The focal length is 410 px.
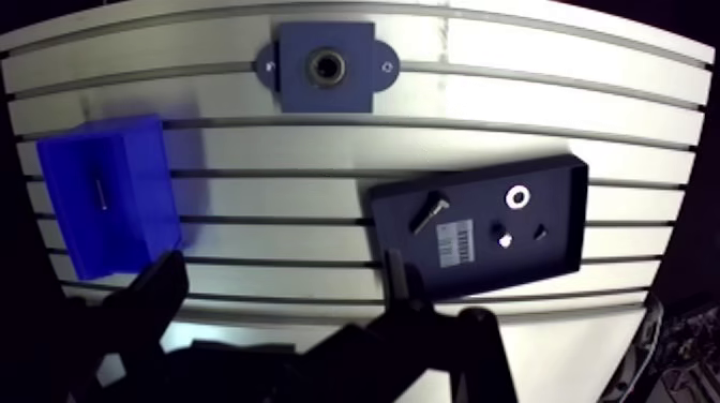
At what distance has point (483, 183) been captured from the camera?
34.6 cm

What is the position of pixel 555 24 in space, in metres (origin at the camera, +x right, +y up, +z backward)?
(0.182, 0.172, -0.314)

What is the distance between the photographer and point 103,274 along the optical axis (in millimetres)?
374

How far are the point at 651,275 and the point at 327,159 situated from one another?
0.447 meters

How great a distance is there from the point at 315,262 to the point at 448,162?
0.170 metres

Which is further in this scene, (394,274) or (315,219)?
(315,219)

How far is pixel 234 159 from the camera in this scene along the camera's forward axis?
36.8cm

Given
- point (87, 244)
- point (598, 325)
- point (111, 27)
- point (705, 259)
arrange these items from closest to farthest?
point (111, 27) → point (87, 244) → point (598, 325) → point (705, 259)

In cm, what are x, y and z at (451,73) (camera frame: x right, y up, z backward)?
(8.3, 12.1, -33.5)

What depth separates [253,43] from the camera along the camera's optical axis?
0.321 meters

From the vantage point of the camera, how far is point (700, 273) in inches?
63.21

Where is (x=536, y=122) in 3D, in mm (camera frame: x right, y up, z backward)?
(168, 84, -351)

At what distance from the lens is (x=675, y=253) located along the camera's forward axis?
1.538m

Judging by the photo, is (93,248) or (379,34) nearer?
(379,34)

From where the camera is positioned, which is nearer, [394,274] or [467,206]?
[394,274]

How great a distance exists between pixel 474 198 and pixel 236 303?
28.3cm

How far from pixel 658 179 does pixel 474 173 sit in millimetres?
239

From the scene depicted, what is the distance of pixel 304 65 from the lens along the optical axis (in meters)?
0.308

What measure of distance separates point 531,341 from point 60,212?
54.4cm

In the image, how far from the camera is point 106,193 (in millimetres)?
377

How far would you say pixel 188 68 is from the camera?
0.336 meters

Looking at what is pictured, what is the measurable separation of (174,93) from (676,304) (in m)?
2.416

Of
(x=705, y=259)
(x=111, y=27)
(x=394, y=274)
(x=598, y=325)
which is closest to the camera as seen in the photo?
(x=394, y=274)
